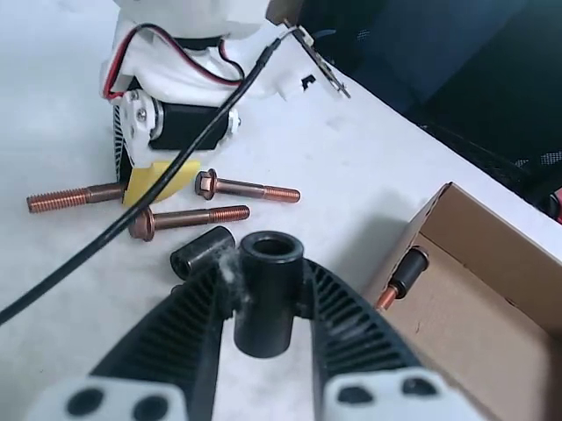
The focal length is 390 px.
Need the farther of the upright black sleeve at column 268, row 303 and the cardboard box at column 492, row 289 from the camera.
the cardboard box

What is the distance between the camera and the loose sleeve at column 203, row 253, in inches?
8.2 inches

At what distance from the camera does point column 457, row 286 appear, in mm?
282 millimetres

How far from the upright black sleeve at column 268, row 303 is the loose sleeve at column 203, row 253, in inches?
4.0 inches

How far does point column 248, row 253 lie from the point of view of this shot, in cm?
11.3 centimetres

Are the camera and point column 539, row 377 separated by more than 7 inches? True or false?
true

